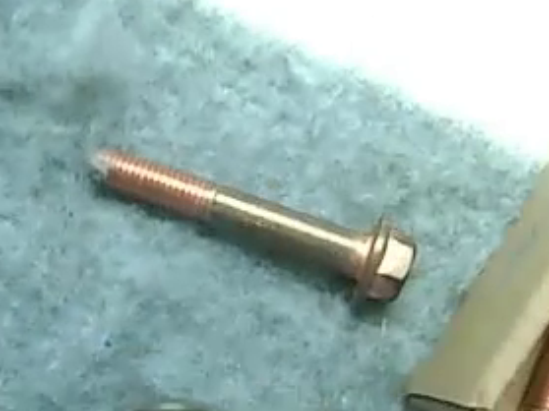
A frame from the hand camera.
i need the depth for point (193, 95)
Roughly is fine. 8 inches
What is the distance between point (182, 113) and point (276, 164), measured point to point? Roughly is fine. 1 inch
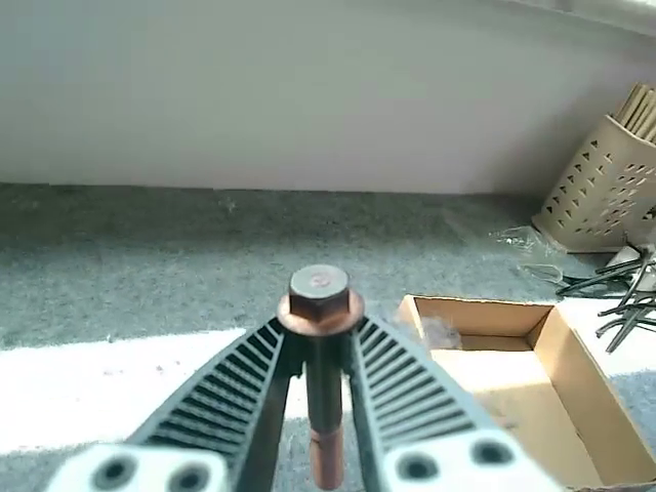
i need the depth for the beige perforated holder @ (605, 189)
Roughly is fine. 21 inches
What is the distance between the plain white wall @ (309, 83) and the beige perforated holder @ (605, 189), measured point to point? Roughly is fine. 15 inches
